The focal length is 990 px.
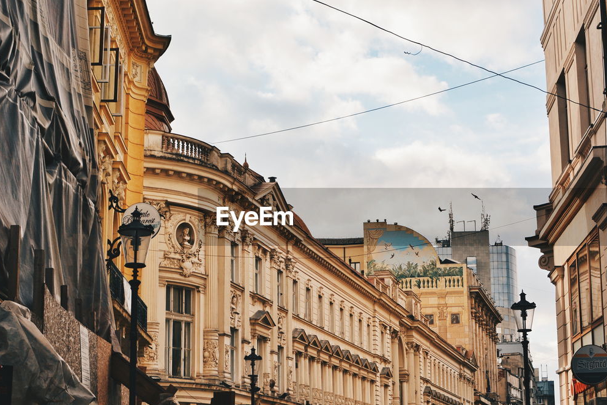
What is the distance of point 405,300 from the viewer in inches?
3017

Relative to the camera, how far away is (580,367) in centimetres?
1966

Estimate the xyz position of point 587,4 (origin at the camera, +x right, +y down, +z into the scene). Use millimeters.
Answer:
(6913, -4814, 24116)

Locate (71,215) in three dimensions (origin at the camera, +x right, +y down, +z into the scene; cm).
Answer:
(-349, 20, 1497)

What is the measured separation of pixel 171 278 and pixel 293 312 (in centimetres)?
1204

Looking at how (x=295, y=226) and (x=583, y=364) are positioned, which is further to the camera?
(x=295, y=226)

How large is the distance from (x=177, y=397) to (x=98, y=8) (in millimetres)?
20249

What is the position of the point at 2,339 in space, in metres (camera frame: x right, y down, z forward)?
(-2.81, 1.28, 9.30)

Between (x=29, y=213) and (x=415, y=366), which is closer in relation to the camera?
(x=29, y=213)

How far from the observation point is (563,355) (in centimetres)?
2812

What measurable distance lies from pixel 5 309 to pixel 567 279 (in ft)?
66.9

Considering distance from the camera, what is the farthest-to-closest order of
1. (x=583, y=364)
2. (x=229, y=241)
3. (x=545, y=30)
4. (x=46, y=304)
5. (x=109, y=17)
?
(x=229, y=241) > (x=545, y=30) > (x=109, y=17) > (x=583, y=364) > (x=46, y=304)

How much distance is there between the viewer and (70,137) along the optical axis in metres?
14.9

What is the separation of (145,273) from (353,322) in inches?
1017

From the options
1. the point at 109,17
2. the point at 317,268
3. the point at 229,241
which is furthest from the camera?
the point at 317,268

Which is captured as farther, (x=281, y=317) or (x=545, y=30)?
(x=281, y=317)

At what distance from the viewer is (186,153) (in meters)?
40.0

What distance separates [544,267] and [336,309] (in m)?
28.8

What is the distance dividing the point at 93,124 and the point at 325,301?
3656 cm

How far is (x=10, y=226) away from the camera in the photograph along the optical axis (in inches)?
412

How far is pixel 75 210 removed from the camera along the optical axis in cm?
1521

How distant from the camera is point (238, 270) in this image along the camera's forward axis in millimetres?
42998

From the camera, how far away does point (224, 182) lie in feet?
134
